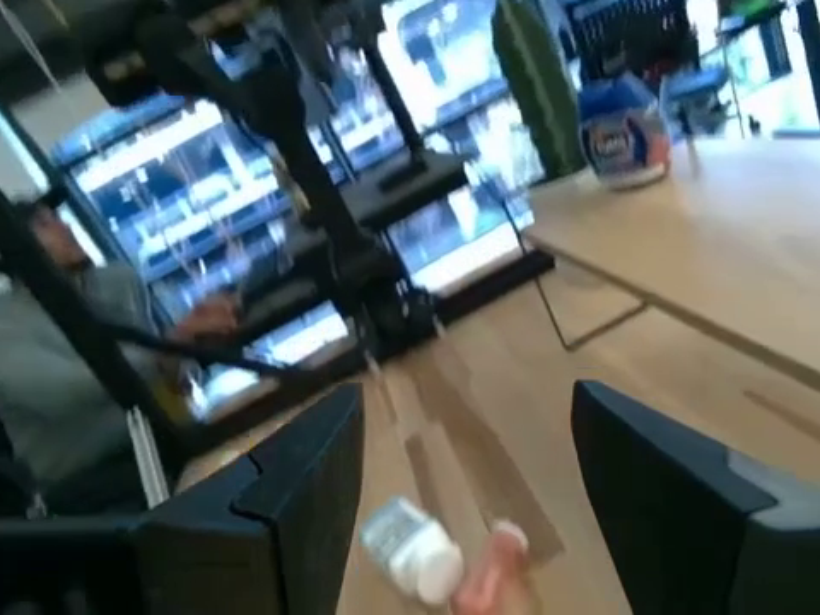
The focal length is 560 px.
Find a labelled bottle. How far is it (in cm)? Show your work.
Location: (410, 547)
Opposite edges: (390, 576), (443, 528)
Span in pixels = √((443 − 390)² + (576 − 528)²) = 72 px
Actual span ≈ 4.9 cm
Depth = focal length × actual span ÷ span in pixels = 560 × 4.9 ÷ 72 = 38.1 cm
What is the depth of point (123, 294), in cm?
137.8
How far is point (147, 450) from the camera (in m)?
0.730
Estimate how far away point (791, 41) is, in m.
3.333
